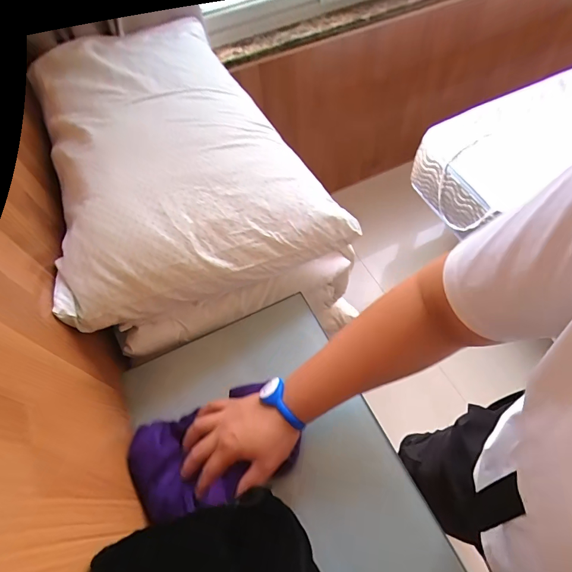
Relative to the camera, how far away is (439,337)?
0.367m

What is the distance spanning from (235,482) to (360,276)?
166.8 cm

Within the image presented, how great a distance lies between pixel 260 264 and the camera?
1.654 ft

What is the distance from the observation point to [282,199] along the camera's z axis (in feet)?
1.722

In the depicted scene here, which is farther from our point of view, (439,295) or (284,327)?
(284,327)

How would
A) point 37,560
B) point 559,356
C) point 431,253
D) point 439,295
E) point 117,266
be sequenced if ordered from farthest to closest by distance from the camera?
point 431,253
point 117,266
point 439,295
point 37,560
point 559,356

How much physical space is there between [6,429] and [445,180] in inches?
45.51

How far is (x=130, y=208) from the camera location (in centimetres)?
47.0

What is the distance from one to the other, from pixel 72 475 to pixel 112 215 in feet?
0.960

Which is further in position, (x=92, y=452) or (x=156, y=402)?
(x=156, y=402)

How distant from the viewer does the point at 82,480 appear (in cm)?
33.2

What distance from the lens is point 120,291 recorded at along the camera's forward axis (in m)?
0.448

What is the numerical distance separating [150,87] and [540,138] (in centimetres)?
124.8

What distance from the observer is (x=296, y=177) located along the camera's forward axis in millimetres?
556

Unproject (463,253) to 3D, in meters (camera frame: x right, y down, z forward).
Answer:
(0.155, -0.028, 0.319)

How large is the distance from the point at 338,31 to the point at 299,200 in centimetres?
73.8

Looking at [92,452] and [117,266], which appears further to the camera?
[117,266]

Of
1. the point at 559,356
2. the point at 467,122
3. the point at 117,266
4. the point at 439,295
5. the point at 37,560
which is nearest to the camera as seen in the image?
the point at 559,356

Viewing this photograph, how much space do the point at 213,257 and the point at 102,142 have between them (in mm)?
246

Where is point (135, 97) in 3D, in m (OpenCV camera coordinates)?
(-0.236, -0.296, 0.573)

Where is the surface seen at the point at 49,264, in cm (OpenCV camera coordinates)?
(-30.0, -2.8, 46.4)

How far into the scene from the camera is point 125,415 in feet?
1.590

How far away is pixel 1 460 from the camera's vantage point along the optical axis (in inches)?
9.99
